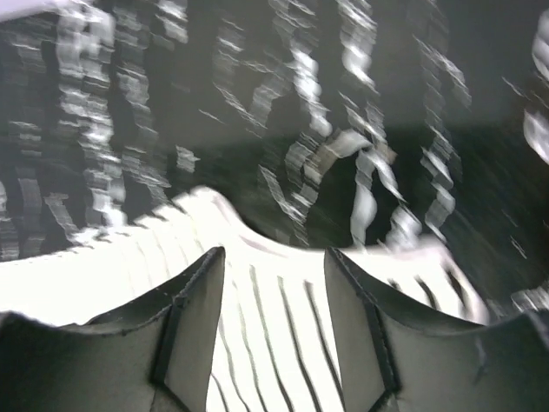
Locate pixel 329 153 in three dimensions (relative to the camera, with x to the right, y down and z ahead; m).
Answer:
(0.036, -0.035, 0.225)

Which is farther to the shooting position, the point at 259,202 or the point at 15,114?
the point at 15,114

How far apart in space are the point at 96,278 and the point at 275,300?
0.518 feet

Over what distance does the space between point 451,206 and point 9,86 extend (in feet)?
1.216

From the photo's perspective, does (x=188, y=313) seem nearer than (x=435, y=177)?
Yes

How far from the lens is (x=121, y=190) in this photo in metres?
0.274

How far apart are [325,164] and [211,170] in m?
0.083

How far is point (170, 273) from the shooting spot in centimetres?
26.5

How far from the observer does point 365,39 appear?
214 mm

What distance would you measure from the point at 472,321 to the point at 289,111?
0.580 ft

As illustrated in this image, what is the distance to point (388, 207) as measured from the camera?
0.216 metres

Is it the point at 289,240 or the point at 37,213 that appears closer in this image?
the point at 289,240

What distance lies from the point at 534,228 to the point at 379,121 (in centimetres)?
11.0

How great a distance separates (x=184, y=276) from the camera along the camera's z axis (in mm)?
106

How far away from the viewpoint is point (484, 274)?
20.3cm

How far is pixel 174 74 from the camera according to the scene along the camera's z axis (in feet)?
0.831

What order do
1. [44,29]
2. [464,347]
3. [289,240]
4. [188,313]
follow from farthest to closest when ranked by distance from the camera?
[44,29] → [289,240] → [188,313] → [464,347]

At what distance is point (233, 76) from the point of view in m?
0.240

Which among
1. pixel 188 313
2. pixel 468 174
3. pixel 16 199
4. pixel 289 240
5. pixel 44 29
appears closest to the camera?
pixel 188 313

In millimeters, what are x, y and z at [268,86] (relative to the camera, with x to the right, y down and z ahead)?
(-4, -82, 234)

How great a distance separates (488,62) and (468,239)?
0.342ft

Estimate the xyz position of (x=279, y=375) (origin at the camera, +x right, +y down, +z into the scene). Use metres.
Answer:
(0.003, 0.124, 0.245)

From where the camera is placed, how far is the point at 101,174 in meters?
0.278
